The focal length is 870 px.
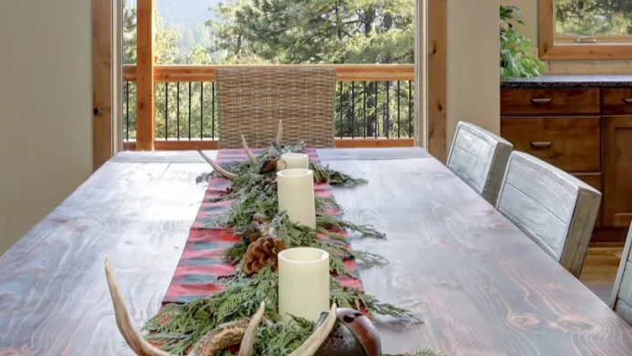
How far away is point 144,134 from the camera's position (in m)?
5.90

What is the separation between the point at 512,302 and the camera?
1200 millimetres

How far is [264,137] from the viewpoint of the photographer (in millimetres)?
3339

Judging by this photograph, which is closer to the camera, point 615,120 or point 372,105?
point 615,120

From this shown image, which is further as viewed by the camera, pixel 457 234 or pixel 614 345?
pixel 457 234

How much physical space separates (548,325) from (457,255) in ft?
1.29

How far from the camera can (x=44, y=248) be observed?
1.53 metres

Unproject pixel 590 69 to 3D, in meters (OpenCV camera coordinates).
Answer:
(1.66, -0.66, 5.31)

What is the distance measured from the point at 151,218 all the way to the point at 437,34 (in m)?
2.55

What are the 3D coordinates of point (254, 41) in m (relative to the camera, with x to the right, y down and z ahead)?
(-0.50, -1.10, 7.01)

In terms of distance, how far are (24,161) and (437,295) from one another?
10.1 feet

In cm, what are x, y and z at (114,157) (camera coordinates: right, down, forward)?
(-65, -7, 279)

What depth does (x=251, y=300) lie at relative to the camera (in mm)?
1074

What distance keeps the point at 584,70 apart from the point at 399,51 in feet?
6.19

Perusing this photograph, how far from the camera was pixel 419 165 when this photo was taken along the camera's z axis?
2.58 meters

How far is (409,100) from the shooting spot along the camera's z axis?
23.0 feet

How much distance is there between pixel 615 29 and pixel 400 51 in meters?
1.90

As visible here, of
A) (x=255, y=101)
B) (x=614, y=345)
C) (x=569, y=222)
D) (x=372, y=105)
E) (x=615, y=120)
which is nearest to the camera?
(x=614, y=345)

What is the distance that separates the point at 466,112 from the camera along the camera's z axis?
4117 mm

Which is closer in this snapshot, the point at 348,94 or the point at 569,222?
the point at 569,222

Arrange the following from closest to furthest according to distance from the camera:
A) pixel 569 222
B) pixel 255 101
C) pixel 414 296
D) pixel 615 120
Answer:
1. pixel 414 296
2. pixel 569 222
3. pixel 255 101
4. pixel 615 120

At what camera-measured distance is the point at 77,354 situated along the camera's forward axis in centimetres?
100

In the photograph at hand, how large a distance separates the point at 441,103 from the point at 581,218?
8.76ft
